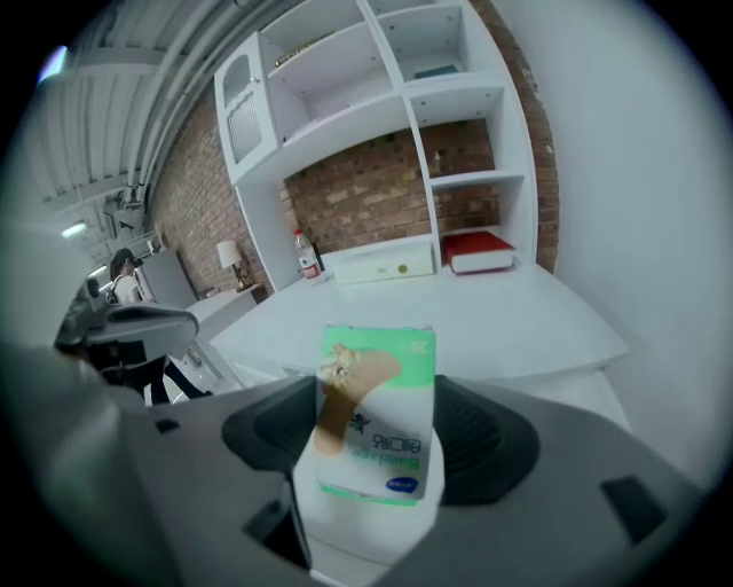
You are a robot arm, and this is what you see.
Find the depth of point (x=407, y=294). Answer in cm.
It's 43.3 cm away.

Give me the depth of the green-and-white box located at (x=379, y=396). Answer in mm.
Depth: 84 mm.

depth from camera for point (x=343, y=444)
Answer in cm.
Its depth is about 7.8 cm.

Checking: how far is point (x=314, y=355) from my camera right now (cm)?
Around 30.6 cm.

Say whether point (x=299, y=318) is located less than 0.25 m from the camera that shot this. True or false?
false

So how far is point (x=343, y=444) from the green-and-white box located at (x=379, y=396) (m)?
Around 0.037 m.

